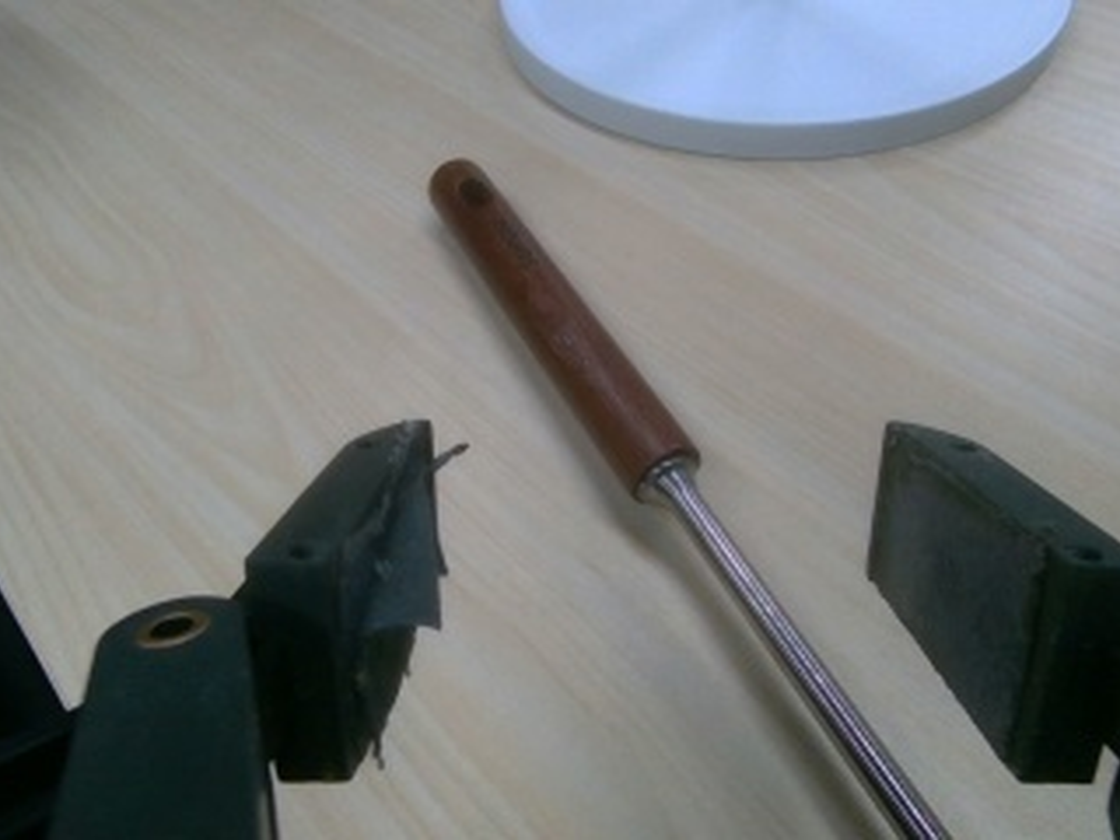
Tell me the width of the brown wooden handle seen at column 635, row 432 in the real world.
Around 1.7 centimetres, I'd say.

